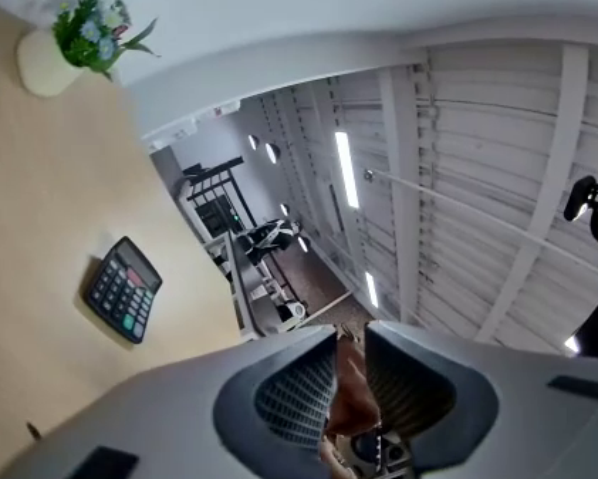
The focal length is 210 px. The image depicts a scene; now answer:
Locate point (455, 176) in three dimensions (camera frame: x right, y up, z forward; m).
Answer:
(1.680, 0.672, 1.860)

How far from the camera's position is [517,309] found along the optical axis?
1.71m

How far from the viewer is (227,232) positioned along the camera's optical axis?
80.27 inches

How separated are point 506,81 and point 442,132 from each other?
2.821 ft

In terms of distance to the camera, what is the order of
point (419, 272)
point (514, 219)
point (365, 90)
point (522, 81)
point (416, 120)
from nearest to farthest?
point (522, 81)
point (514, 219)
point (416, 120)
point (365, 90)
point (419, 272)

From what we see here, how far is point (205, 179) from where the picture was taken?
4.41m

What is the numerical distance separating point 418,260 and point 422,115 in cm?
243.2

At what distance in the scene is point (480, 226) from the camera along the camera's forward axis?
1842 millimetres

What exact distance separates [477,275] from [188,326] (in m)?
3.08

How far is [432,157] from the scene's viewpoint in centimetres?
201.6

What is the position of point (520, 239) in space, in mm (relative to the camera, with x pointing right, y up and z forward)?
(2146, -59, 1409)

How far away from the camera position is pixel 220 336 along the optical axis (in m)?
0.67

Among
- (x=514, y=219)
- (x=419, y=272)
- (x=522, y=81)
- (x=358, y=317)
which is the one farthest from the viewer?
(x=358, y=317)

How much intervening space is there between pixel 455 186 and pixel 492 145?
0.68m

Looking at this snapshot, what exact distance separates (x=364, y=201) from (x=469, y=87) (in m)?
2.91

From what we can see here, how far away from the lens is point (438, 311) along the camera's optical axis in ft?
11.44

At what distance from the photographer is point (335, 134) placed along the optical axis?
2.59 metres

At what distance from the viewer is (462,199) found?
6.250 ft

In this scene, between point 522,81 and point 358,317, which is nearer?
point 522,81

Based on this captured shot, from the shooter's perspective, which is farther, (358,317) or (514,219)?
(358,317)

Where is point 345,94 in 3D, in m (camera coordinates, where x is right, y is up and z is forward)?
(0.648, 2.283, 2.859)

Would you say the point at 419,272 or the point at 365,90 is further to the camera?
the point at 419,272

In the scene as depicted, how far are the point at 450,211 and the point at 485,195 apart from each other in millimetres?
561
